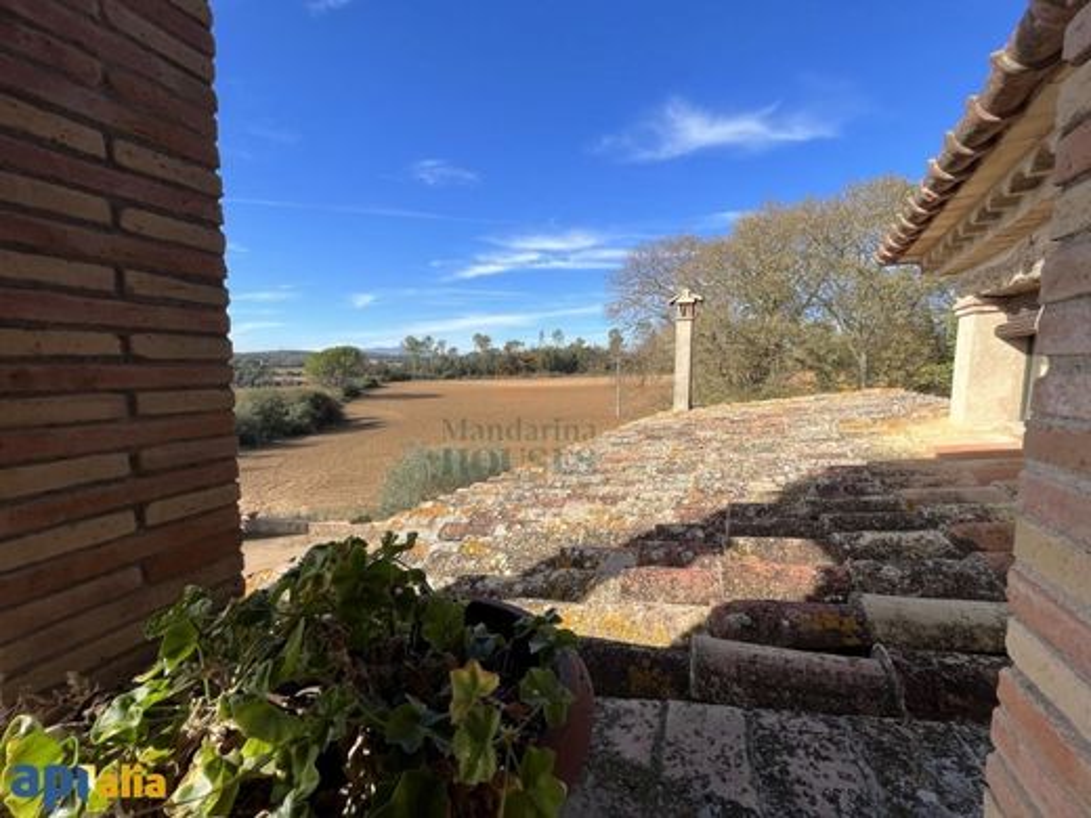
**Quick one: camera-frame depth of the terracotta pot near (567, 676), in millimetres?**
about 890 millimetres

